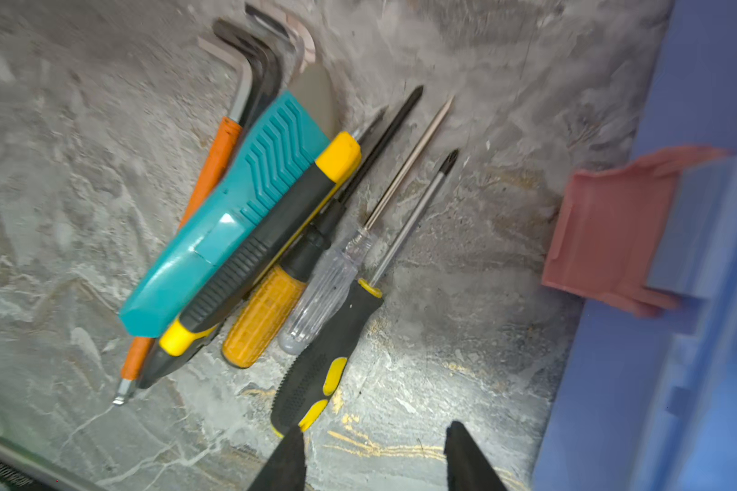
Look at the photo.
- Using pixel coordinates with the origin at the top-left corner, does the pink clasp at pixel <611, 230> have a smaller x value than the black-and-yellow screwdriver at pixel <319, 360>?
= no
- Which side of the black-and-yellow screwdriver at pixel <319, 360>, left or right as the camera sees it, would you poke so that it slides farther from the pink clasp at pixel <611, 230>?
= right
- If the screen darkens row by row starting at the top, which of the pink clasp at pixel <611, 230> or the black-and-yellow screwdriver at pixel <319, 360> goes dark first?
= the pink clasp
